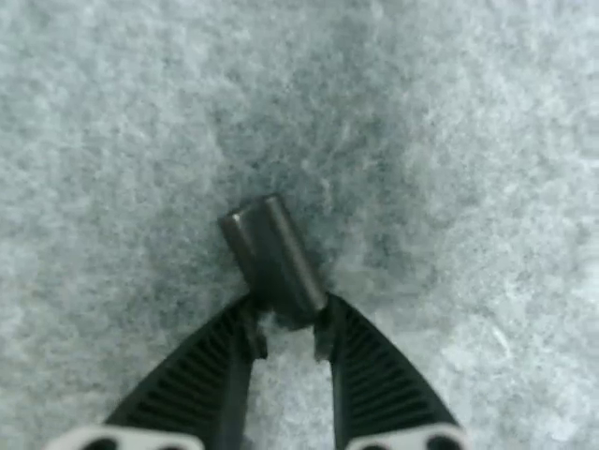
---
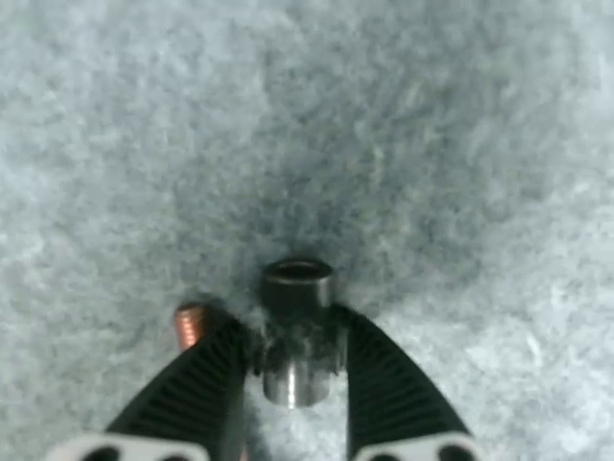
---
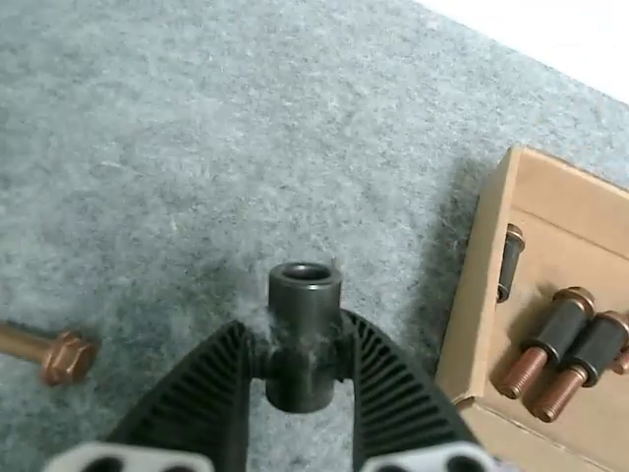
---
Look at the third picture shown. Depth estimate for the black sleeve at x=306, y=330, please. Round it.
4 inches.
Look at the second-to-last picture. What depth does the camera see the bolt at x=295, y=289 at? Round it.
4 inches.
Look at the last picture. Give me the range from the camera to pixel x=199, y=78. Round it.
11 inches.
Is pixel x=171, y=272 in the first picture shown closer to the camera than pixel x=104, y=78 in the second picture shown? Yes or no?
No.
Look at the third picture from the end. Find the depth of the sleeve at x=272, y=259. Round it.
5 inches.
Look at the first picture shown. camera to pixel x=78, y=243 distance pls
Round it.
5 inches.
